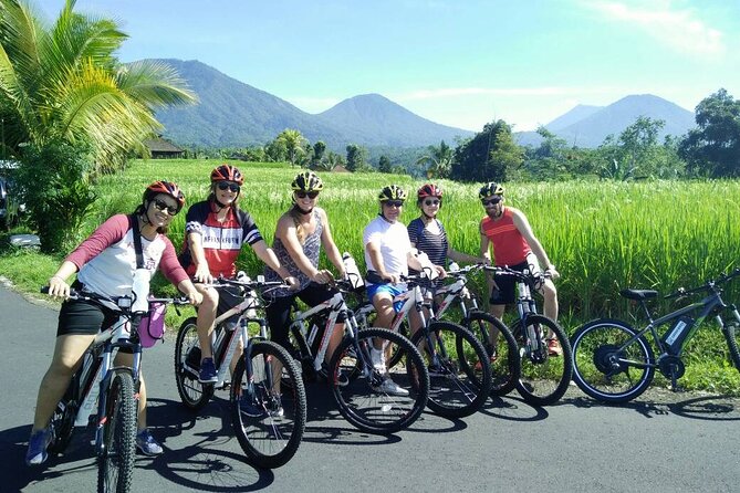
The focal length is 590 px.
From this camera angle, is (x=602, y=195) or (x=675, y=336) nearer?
(x=675, y=336)

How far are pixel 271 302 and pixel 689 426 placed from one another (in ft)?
11.4

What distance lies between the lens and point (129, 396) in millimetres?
3252

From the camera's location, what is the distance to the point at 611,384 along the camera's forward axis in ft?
18.1

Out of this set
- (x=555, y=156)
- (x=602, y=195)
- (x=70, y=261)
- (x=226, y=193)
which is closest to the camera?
(x=70, y=261)

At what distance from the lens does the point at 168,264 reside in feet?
13.2

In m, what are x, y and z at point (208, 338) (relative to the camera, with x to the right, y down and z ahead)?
(-1.22, 0.70, 4.46)

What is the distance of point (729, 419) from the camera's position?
4.69 meters

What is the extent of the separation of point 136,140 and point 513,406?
12898 mm

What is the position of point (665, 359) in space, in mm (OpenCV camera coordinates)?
(2569, 986, 5125)

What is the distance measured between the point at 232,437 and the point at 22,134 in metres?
12.5

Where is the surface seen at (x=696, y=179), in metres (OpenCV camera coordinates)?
(10.19, -2.09, 18.41)

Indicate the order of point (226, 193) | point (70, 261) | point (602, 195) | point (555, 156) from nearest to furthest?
point (70, 261) < point (226, 193) < point (602, 195) < point (555, 156)

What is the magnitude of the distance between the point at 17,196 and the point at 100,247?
11.9 metres

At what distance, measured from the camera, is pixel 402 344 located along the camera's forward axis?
4414 millimetres

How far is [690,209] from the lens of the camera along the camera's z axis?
30.2 feet

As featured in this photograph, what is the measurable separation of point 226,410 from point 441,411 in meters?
1.84

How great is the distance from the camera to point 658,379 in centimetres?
563

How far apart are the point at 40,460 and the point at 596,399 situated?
4.33 m

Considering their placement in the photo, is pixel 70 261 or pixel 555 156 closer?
pixel 70 261

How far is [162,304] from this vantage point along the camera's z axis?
3.85m

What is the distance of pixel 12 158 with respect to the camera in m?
14.3
